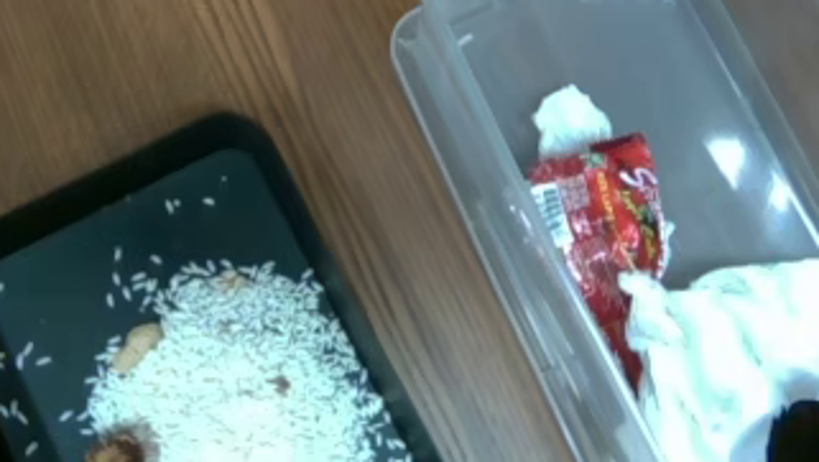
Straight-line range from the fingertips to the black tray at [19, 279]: 13.9 inches.
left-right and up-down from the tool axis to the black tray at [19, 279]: 6.9 inches to the left; 6.5 inches down.
